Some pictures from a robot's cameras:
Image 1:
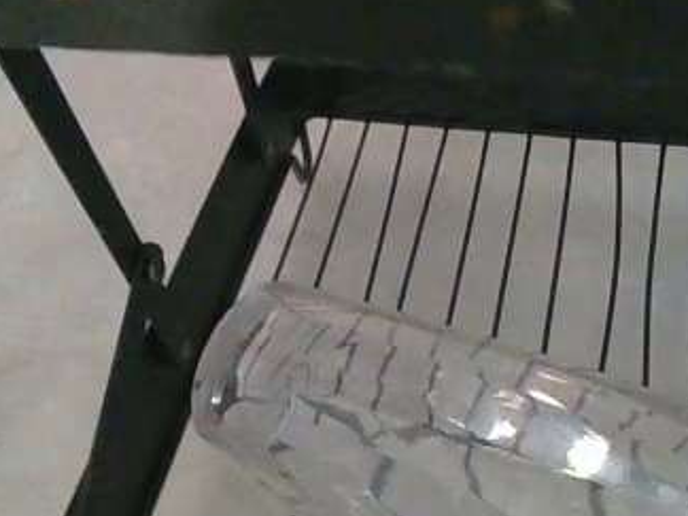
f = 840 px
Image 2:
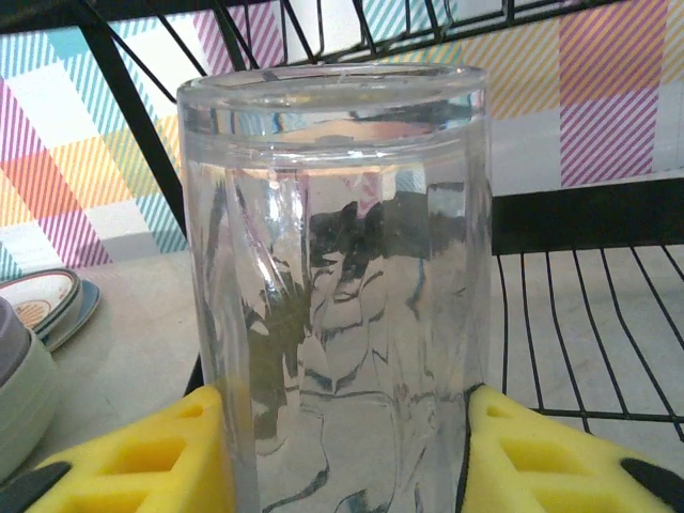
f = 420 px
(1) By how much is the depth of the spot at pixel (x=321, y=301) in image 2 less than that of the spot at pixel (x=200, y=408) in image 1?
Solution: 20.3 cm
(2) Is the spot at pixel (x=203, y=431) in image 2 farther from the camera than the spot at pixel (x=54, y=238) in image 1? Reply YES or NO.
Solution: NO
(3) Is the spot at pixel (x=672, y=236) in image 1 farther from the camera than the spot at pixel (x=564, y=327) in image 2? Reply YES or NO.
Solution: YES
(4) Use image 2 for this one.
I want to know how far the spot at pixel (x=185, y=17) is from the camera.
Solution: about 43.5 cm
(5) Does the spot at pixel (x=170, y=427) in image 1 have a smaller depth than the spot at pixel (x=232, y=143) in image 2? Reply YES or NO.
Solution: NO
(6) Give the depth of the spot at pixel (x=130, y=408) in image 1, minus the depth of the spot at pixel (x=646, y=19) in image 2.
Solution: -12.1 cm
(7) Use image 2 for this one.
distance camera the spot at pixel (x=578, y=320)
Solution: about 28.0 cm
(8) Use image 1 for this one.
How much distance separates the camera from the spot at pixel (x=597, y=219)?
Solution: about 36.3 cm
